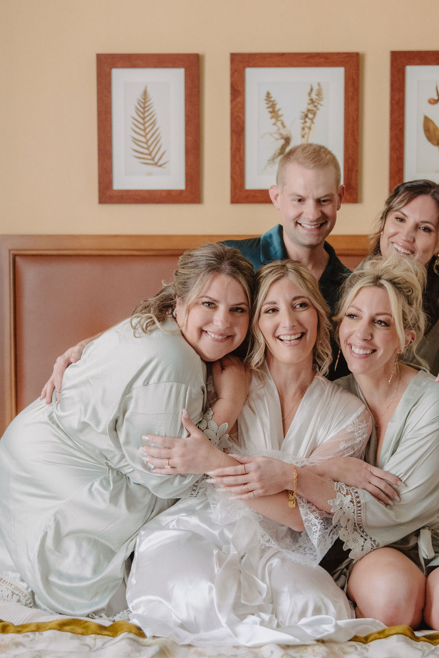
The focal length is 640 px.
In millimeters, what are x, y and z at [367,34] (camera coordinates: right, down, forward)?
(631, -1257, 2710)

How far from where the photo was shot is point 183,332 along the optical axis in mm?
1802

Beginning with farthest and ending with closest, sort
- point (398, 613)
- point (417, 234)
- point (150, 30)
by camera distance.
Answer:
point (150, 30), point (417, 234), point (398, 613)

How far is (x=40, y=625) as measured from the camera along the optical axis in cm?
149

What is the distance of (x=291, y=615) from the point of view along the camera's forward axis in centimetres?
151

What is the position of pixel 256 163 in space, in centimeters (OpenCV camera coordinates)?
(16, -72, 276)

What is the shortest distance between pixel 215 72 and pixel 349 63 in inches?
22.5

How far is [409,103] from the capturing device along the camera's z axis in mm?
2722

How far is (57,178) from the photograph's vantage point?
110 inches

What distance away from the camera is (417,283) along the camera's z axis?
6.00 ft

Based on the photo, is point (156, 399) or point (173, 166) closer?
point (156, 399)

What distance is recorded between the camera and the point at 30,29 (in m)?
2.75

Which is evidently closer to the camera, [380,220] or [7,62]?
[380,220]

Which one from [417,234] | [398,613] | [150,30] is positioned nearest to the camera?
[398,613]

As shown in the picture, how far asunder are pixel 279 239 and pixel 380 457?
0.91 m

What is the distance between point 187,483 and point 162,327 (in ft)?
1.37

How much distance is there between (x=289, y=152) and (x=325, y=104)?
2.04 feet

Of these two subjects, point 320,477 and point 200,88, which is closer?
point 320,477

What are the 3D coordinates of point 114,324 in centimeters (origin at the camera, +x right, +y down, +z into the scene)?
(-46, -2, 280)

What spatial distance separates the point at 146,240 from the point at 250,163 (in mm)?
559

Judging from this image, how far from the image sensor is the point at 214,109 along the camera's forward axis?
108 inches

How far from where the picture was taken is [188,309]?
1.78 m

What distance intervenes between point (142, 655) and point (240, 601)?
0.92 ft
